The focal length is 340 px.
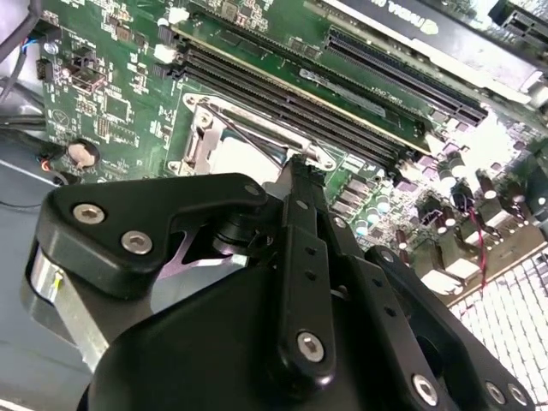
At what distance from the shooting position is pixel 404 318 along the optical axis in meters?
0.08

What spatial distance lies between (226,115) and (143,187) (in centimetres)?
12.7

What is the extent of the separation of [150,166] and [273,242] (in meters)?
0.17

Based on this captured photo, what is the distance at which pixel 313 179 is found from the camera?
0.15 m

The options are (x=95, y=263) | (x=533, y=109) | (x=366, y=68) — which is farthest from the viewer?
(x=366, y=68)

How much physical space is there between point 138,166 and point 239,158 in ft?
0.28

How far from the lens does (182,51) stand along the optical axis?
17.5 cm

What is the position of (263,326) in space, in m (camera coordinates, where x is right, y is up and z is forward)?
(-0.002, -0.026, 0.071)

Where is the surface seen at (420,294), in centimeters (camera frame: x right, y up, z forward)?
(4.6, -2.8, 10.5)

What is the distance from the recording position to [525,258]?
188 millimetres

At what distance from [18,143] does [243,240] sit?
0.27 m

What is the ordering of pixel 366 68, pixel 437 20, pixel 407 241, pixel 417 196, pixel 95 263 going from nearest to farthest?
1. pixel 95 263
2. pixel 437 20
3. pixel 366 68
4. pixel 417 196
5. pixel 407 241

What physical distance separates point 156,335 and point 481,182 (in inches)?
8.14

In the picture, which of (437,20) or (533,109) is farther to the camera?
(533,109)

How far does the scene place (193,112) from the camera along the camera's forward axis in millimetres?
209

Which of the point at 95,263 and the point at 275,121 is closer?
the point at 95,263

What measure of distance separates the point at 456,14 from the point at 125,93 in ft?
0.61

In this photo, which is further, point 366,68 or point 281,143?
point 281,143

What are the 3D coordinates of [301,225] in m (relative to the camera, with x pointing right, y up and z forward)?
(0.009, -0.007, 0.107)

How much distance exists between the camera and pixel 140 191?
0.284ft

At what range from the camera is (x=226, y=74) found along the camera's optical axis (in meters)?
0.19

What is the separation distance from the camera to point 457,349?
0.09m

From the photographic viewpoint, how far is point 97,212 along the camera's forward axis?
0.07 meters
